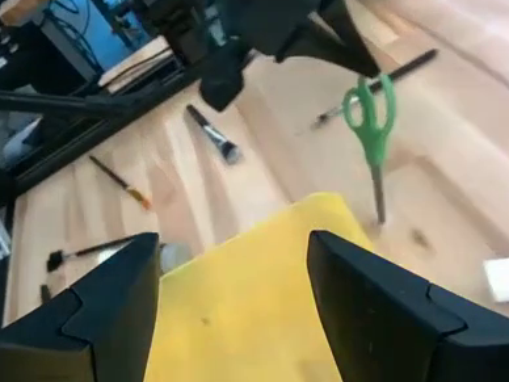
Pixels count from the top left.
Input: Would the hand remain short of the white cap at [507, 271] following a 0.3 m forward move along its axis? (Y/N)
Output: N
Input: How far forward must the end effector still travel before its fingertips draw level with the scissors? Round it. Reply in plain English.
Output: Along the tool axis, the scissors sit beyond the tool tip by 0.23 m.
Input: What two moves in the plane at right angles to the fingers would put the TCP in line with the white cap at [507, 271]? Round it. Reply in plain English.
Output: In the wrist camera view, aligning the jaws with the white cap at [507, 271] takes a move of 0.18 m to the right and 0.09 m down.
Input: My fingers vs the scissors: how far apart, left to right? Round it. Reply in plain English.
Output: To line the gripper up with the scissors, it needs to move 0.12 m to the right.
